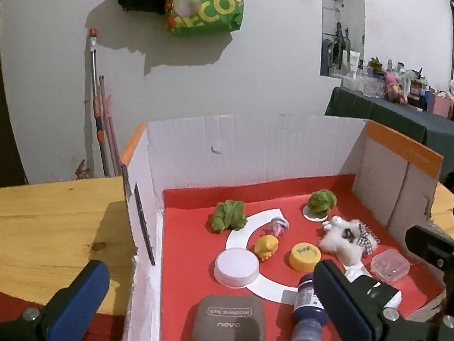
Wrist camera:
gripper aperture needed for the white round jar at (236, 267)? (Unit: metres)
I'd say 0.037 metres.
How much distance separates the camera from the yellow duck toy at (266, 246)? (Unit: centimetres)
It's roughly 20.8 centimetres from the lens.
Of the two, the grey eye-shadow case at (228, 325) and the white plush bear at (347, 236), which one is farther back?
The white plush bear is more distant.
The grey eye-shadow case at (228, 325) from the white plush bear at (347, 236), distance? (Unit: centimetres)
Straight line: 15.3 centimetres.
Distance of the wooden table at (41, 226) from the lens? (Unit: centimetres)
Maybe 26.5 centimetres.
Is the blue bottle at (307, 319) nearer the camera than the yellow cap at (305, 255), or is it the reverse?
That's the blue bottle.
